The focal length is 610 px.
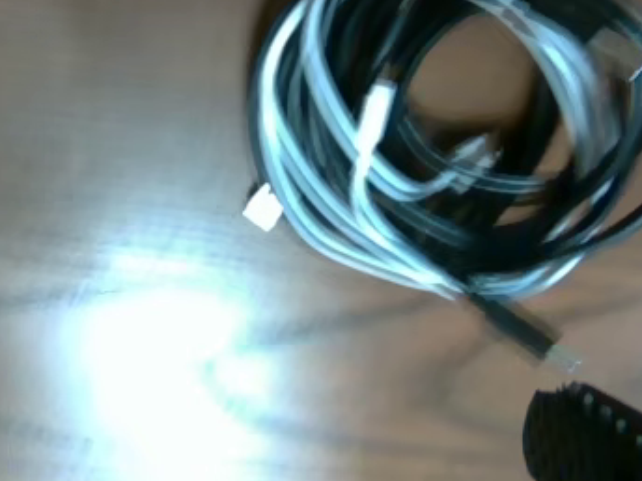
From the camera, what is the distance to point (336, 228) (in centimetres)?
19.7

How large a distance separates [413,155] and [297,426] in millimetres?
121

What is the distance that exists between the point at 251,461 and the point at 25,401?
93mm

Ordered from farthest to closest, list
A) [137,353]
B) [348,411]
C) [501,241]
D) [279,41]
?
[348,411]
[137,353]
[501,241]
[279,41]

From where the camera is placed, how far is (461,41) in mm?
206

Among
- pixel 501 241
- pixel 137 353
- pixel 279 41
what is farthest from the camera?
pixel 137 353

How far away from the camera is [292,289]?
227 millimetres

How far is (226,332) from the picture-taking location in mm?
228

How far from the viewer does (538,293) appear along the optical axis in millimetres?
253

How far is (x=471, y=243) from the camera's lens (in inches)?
7.62

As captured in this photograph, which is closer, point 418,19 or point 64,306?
point 418,19

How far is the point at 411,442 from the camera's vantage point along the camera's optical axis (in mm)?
268

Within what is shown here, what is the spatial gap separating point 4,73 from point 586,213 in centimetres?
18.6

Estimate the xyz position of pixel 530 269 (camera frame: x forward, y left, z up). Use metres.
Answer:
(0.194, -0.063, -0.008)

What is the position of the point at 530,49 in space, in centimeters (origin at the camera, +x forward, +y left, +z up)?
(19.6, -6.5, 6.0)

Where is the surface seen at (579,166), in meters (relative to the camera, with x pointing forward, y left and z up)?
(0.199, -0.080, 0.023)

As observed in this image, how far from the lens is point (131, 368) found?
224 mm

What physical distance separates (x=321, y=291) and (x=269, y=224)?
0.113 feet

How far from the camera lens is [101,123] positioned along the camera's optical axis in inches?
7.37

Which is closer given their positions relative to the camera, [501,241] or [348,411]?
[501,241]

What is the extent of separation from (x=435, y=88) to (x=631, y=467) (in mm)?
150
